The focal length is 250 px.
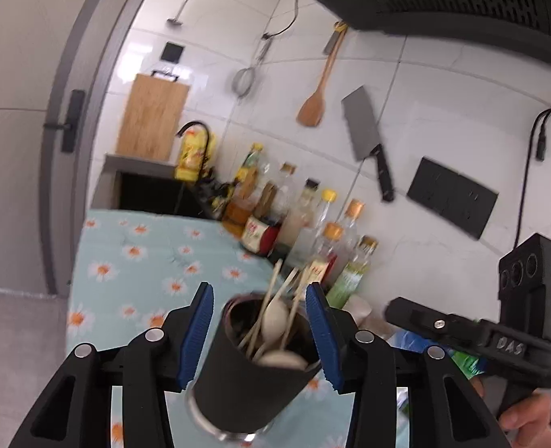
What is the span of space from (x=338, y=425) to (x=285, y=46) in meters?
1.146

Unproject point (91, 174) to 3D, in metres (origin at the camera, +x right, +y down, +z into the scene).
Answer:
(-0.828, -0.228, 0.887)

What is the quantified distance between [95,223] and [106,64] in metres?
0.743

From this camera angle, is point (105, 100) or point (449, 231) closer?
point (449, 231)

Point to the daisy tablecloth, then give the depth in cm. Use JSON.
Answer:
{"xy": [147, 256], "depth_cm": 48.5}

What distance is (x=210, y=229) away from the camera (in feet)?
2.368

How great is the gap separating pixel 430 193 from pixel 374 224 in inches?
5.57

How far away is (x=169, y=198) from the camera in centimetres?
105.6

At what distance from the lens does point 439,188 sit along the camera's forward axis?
0.387 meters

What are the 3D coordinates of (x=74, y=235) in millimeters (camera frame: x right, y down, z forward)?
(-1008, 57, 952)

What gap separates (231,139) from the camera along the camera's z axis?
3.514 ft

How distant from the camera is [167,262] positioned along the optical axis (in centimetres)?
49.5

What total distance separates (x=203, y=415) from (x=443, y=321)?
0.265 metres

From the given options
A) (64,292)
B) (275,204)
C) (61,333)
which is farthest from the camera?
(64,292)

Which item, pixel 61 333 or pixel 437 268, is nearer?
pixel 437 268

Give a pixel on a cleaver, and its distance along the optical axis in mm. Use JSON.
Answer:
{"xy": [369, 139], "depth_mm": 509}

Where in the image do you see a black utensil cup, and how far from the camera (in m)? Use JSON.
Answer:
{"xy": [248, 385], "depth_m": 0.173}

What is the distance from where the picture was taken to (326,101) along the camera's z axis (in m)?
0.635

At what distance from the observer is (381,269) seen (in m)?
0.478

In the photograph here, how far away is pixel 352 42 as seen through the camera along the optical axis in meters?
0.556
